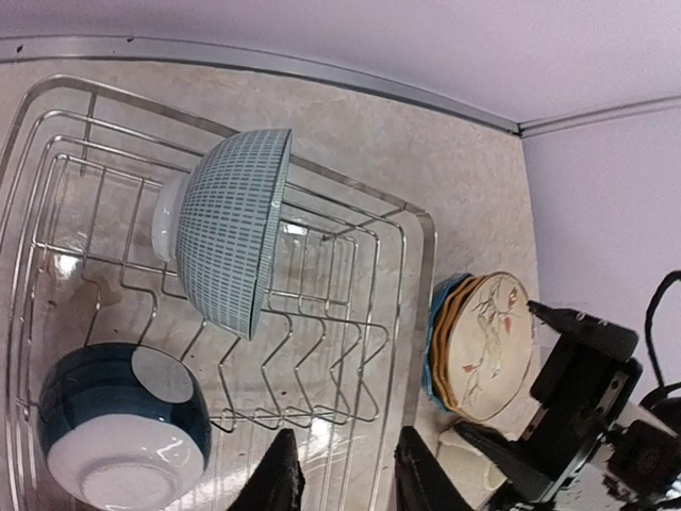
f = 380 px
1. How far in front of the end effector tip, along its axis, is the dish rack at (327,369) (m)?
0.220 m
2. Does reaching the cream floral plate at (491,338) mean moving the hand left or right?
Right
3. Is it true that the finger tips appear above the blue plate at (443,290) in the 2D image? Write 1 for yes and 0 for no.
0
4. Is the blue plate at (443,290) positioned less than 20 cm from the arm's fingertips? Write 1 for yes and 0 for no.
0
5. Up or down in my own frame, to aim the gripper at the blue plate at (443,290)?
Down
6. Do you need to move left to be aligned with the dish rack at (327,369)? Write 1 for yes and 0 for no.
1
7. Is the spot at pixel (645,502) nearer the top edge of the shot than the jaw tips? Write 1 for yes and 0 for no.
0
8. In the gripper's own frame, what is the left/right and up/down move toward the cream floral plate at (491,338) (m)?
0.203 m right / 0.221 m down
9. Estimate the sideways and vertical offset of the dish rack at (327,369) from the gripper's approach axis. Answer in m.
0.015 m left / 0.179 m down
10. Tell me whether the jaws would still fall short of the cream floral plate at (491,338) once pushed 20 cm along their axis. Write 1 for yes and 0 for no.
1
